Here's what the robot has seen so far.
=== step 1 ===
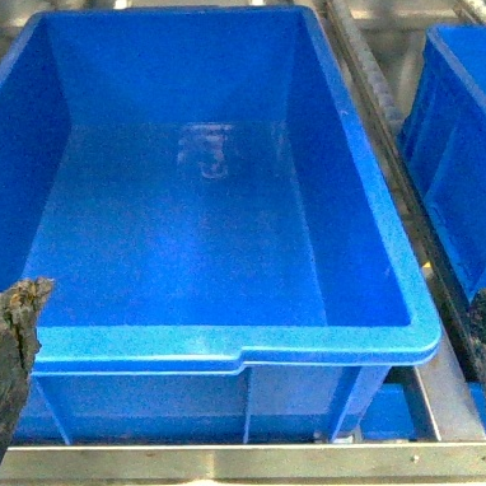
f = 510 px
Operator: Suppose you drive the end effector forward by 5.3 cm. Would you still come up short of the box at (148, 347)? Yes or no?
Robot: yes
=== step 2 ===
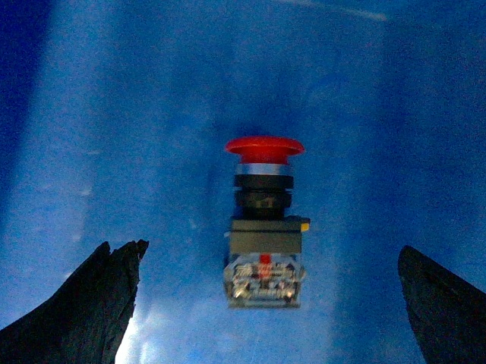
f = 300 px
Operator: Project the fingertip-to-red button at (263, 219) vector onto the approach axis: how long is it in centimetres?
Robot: roughly 4.9 cm
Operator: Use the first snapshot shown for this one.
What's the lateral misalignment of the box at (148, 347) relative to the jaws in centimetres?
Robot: left by 4.3 cm
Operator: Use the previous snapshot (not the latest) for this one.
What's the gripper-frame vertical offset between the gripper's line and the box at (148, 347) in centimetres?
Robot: down by 14.7 cm
